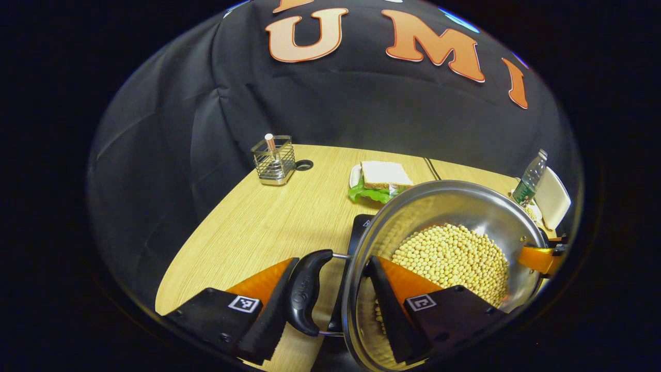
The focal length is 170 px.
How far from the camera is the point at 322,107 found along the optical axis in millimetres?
529

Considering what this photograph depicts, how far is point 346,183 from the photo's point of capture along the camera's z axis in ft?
1.552

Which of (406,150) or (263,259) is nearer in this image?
(263,259)

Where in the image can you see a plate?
(356, 176)

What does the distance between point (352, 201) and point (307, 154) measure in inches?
11.37

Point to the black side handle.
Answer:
(307, 289)

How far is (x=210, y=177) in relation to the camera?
0.551 meters

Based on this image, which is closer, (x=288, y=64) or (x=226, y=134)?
(x=288, y=64)

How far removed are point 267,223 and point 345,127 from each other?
1.486 feet

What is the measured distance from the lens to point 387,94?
1.433ft

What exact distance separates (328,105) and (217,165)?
517mm

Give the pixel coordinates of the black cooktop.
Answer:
(356,232)

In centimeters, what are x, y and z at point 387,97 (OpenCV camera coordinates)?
(18.7, -33.0, 44.4)

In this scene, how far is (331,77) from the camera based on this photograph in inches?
17.26

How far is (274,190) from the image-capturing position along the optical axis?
46.0 cm

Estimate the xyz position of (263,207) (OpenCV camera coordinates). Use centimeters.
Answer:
(-17.8, 6.4, 41.7)

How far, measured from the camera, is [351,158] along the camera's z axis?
0.574 meters

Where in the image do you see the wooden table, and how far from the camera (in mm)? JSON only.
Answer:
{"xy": [258, 227], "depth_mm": 367}

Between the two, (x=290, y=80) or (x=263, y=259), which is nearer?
(x=263, y=259)

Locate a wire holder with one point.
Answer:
(273, 160)

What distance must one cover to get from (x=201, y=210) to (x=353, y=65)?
0.837 meters

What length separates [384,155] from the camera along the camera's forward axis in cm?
59.0
